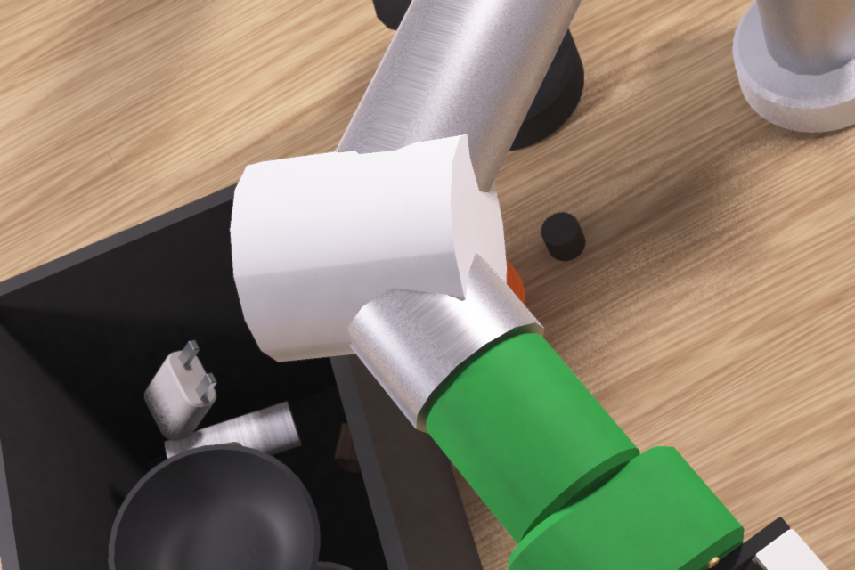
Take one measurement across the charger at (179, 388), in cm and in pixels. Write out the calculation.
Physical size ≈ 4.0 cm
Edges: (164, 361), (198, 424)
Size in pixels = √((198 - 164)² + (424 - 361)²) = 72 px
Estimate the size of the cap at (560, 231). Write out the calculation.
Physical size ≈ 3.1 cm
Edges: (552, 214), (574, 258)
Size in pixels = √((574 - 552)² + (258 - 214)²) = 49 px
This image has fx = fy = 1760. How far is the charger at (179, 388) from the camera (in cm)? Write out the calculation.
Distance = focal length × physical size / size in pixels = 1760 × 4.0 / 72 = 97.8 cm
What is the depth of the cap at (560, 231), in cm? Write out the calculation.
Distance = focal length × physical size / size in pixels = 1760 × 3.1 / 49 = 111.3 cm
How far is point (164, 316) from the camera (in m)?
1.03
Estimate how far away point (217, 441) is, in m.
1.00
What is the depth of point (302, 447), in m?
1.12
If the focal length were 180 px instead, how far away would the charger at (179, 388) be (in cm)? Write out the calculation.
Distance = focal length × physical size / size in pixels = 180 × 4.0 / 72 = 10.0 cm
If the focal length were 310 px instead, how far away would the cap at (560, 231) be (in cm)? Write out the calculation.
Distance = focal length × physical size / size in pixels = 310 × 3.1 / 49 = 19.6 cm
